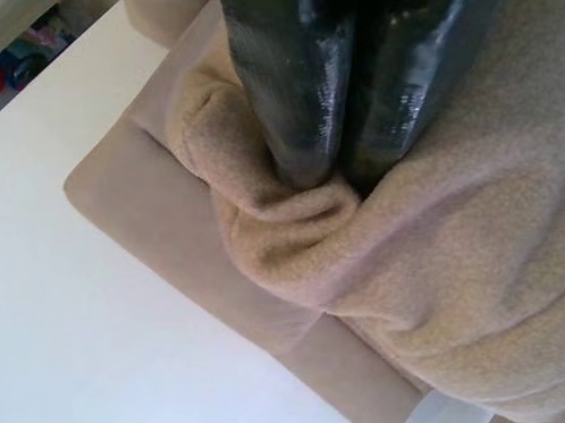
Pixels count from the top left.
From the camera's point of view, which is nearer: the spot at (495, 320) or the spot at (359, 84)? spot at (359, 84)
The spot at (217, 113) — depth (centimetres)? 8.3
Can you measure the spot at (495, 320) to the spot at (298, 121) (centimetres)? 7.0
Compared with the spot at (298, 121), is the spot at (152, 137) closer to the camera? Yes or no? No.
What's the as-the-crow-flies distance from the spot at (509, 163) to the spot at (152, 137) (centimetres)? 85.4
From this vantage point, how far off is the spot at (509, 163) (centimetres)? 8.7
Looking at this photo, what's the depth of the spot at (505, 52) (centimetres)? 8.1
